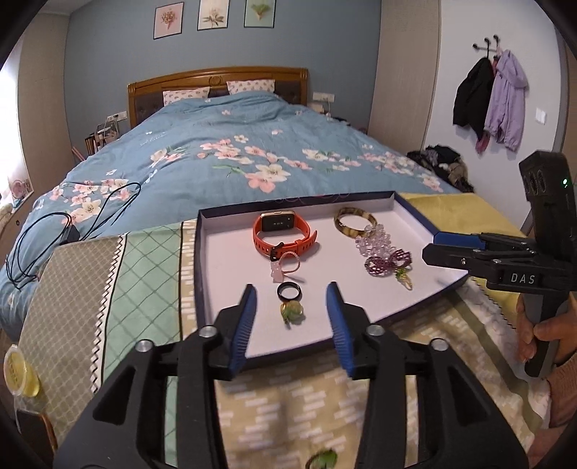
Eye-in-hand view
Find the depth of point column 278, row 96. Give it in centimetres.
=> 173.9 cm
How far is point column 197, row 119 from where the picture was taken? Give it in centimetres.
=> 112.8 cm
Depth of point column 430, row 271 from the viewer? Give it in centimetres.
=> 23.5 cm
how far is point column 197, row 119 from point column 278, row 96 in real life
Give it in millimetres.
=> 938 mm
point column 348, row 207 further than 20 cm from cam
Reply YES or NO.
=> YES
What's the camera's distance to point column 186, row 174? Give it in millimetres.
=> 492 mm
